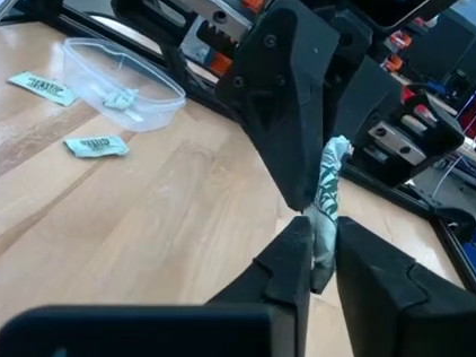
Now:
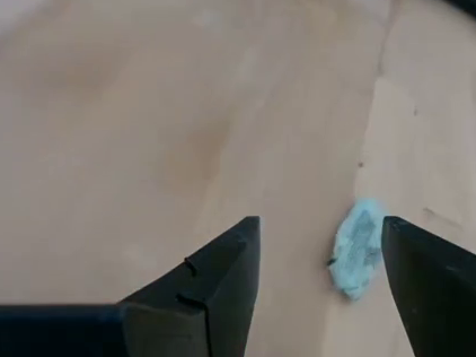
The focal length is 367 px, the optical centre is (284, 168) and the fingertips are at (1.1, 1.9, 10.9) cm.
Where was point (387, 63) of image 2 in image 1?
[282, 211]
